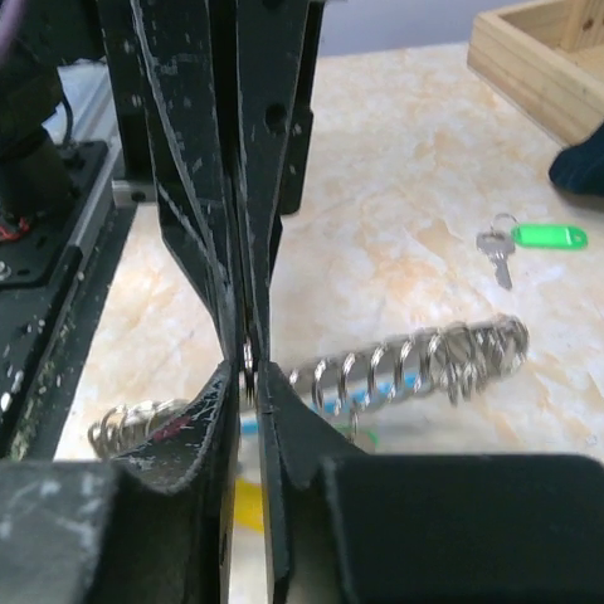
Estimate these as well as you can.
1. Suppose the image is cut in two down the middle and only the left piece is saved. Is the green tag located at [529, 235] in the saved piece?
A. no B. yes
A
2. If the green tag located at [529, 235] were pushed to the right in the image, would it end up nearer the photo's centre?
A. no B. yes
A
